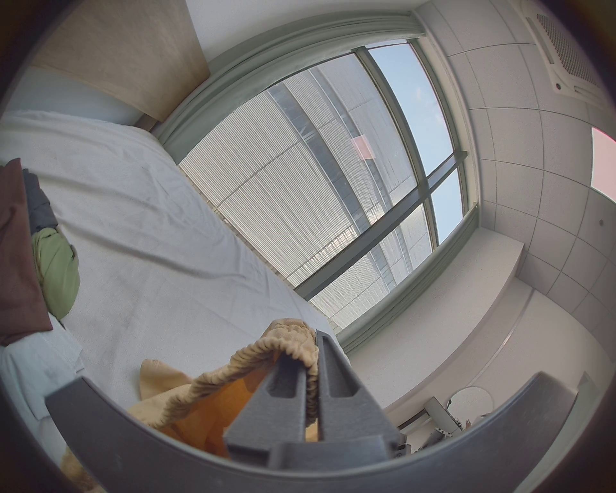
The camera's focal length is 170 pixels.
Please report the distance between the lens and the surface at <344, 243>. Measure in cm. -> 149
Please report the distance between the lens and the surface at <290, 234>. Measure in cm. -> 128
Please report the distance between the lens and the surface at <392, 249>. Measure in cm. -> 158
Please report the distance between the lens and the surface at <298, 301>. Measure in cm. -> 115
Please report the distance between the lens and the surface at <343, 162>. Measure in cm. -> 120
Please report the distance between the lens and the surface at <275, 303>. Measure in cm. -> 80
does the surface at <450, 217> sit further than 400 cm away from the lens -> no
